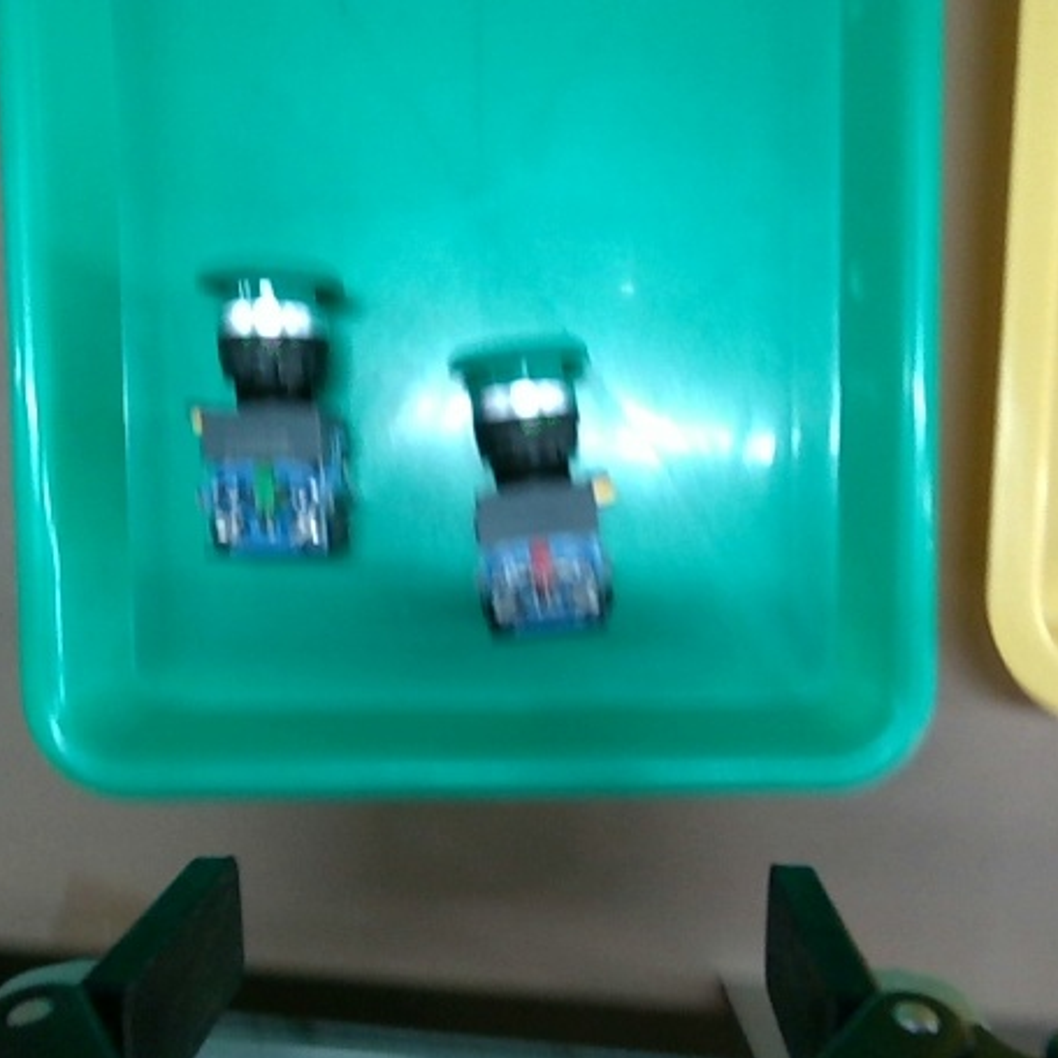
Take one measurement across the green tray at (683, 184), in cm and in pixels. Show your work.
Physical size ≈ 24.9 cm
Edges: (12, 397), (933, 397)
Size in the image = 933 - 12 = 921 px
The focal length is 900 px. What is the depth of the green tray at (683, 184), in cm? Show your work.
Depth = focal length × physical size / size in the image = 900 × 24.9 / 921 = 24.3 cm
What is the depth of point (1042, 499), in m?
0.243
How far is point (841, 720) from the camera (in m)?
0.261
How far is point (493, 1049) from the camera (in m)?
0.233
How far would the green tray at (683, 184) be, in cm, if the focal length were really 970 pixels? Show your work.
Depth = focal length × physical size / size in the image = 970 × 24.9 / 921 = 26.2 cm
